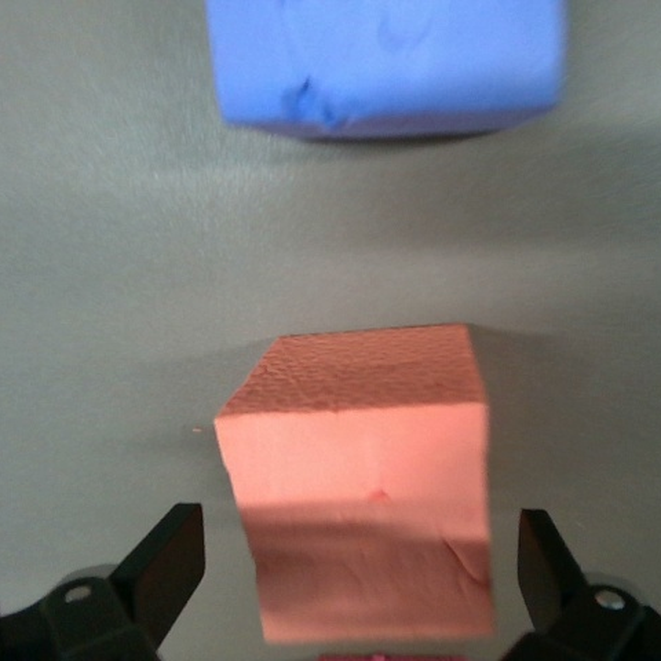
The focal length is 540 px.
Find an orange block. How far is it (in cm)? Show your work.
Location: (365, 482)
Edges: (232, 488), (488, 481)
Span in the image = √((488 - 232)² + (488 - 481)²) = 256 px
Real span ≈ 5.8 cm
Distance = focal length × real span / span in the image = 540 × 5.8 / 256 = 12.2 cm
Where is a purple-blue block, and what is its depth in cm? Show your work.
Location: (384, 62)
Edges: (214, 70), (563, 70)
Span in the image = 563 - 214 = 349 px
Real span ≈ 6.2 cm
Distance = focal length × real span / span in the image = 540 × 6.2 / 349 = 9.6 cm
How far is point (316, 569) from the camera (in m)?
0.127
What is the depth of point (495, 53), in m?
0.092
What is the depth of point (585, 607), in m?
0.102
